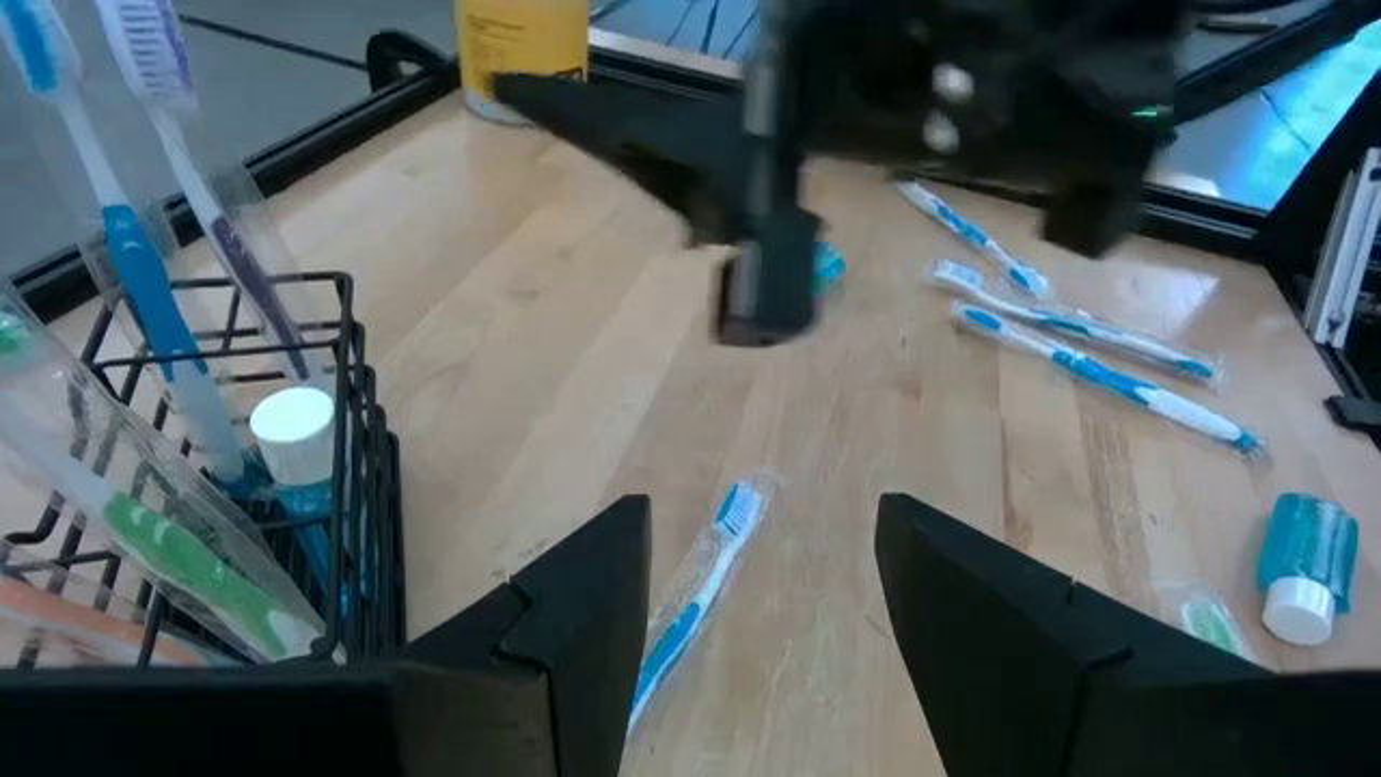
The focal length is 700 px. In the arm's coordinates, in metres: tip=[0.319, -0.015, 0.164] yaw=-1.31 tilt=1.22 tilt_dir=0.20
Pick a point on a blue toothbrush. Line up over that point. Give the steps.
Blue toothbrush: at (39, 44)
Going straight down, the gripper lands: below the picture
Error right in the picture: about -0.183 m
Error up in the picture: about 0.122 m
Picture right, in the arm's axes = (cos(yaw), sin(yaw)) = (cos(-1.31), sin(-1.31)) = (0.258, -0.966)
Picture up, in the arm's axes = (-sin(yaw), cos(yaw)) = (0.966, 0.258)
Move = error right * picture right + error up * picture up = -0.183 * (0.258, -0.966) + 0.122 * (0.966, 0.258) = (0.071, 0.208) m
Target = tip + move = (0.319, -0.015) + (0.071, 0.208) = (0.390, 0.193) m
Distance to move = sqrt(0.071^2 + 0.208^2) = 0.220 m
Already lined up (within 0.02 m)? 0.220 >= 0.02, so no
